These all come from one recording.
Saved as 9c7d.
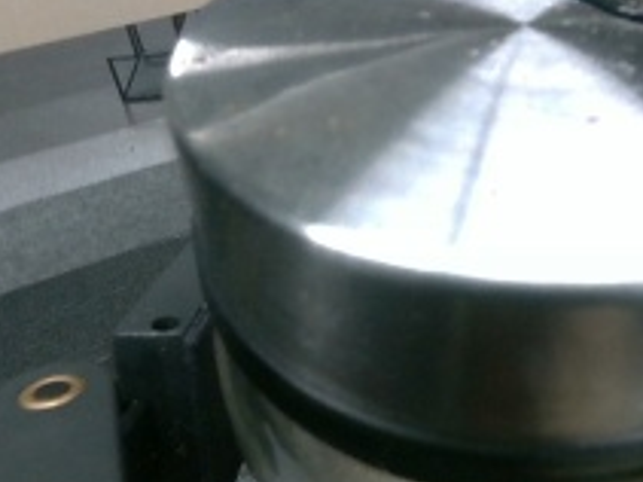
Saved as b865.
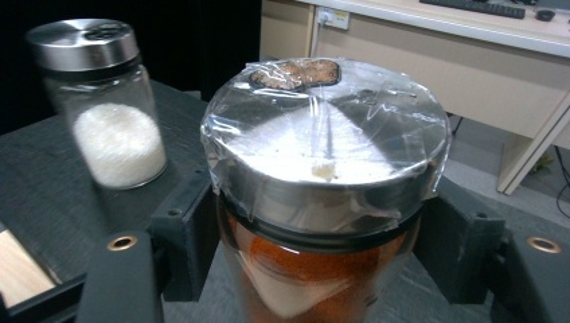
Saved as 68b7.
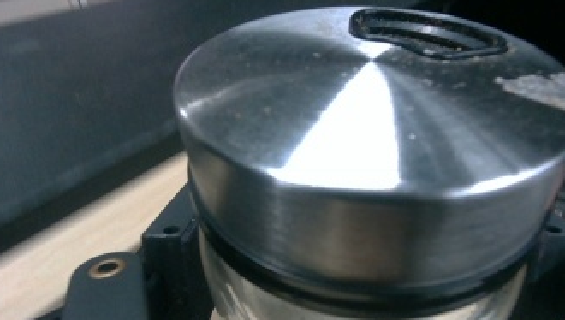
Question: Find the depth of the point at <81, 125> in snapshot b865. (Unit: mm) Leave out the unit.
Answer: 209

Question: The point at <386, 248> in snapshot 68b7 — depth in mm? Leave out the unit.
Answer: 51

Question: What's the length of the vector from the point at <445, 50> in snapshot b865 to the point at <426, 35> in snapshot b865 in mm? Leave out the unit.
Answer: 109

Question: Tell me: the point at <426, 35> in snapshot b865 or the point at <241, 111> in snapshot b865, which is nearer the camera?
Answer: point at <241, 111> in snapshot b865

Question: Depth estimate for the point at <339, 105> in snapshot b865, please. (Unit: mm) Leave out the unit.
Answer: 73

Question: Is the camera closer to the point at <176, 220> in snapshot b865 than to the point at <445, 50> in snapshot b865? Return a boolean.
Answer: true

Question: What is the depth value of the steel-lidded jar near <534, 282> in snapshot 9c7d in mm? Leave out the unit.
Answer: 46

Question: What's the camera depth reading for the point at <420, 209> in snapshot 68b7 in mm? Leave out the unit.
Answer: 47

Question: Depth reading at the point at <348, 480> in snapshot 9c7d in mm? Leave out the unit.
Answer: 66

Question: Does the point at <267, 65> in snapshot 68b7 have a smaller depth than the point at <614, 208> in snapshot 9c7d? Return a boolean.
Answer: false

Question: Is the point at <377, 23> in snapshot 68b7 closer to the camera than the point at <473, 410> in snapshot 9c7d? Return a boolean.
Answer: false

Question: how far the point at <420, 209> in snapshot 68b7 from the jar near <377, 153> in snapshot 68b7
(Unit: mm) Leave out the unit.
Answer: 10

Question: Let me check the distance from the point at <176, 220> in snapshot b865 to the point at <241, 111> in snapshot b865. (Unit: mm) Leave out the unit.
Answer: 30

